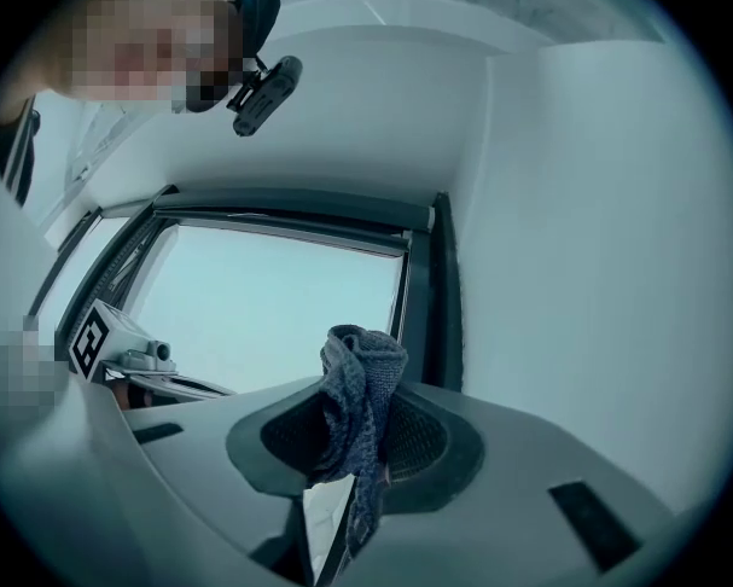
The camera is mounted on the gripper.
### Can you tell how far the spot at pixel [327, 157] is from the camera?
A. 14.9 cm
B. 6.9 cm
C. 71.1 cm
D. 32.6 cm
D

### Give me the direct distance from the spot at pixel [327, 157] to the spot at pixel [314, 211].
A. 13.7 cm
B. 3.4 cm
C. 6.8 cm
A

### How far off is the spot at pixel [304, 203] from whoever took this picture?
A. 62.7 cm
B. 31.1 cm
B

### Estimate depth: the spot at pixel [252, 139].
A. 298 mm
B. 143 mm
A

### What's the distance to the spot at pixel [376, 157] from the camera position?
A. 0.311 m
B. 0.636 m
A

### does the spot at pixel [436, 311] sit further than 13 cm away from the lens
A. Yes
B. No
A

